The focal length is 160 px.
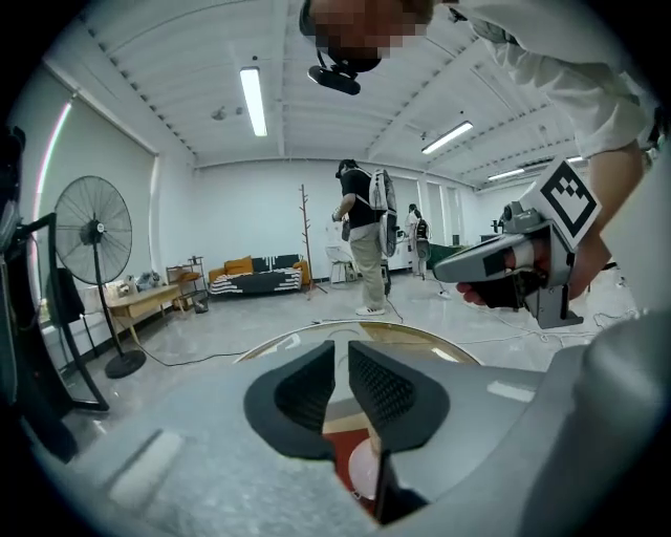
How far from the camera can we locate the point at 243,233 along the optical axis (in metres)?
2.80

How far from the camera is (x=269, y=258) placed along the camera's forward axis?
2.95 m

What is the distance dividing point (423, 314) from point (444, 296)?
0.62 metres

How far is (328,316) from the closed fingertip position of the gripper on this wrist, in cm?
155.8

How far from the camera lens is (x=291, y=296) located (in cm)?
232.9

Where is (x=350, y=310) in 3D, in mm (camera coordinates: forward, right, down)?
(1682, 146, 488)

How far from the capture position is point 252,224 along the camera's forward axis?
2831 millimetres

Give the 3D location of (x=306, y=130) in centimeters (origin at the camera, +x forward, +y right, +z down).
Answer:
(228.8, -54.5, -241.9)

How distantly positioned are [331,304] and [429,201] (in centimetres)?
416.7

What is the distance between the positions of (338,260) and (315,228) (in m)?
0.83

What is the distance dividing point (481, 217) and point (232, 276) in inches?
303.28

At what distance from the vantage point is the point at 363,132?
244.7 cm

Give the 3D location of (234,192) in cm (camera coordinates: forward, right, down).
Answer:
(265.1, -203.7, -146.3)

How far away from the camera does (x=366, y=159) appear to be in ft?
10.43

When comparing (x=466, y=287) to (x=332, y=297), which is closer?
(x=466, y=287)

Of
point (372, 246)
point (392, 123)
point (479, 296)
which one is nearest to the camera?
point (479, 296)

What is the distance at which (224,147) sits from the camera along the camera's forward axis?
2.23 m

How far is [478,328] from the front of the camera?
0.98 metres

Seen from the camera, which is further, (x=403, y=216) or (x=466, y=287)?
(x=403, y=216)

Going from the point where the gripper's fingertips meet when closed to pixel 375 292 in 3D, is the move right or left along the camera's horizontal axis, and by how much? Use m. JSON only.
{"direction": "right", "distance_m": 0.386}

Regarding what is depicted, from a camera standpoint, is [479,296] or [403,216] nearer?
[479,296]

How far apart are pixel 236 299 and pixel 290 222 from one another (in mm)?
1747

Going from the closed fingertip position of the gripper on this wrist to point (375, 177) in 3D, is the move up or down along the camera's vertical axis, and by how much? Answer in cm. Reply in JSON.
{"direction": "up", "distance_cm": 89.9}

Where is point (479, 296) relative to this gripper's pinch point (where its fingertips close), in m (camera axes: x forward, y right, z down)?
(0.053, 0.176, -0.014)

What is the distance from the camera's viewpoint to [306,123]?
2.10m

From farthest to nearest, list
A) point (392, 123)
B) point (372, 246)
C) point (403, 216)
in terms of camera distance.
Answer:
point (403, 216)
point (392, 123)
point (372, 246)

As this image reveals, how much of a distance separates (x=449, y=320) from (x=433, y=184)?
4.53 meters
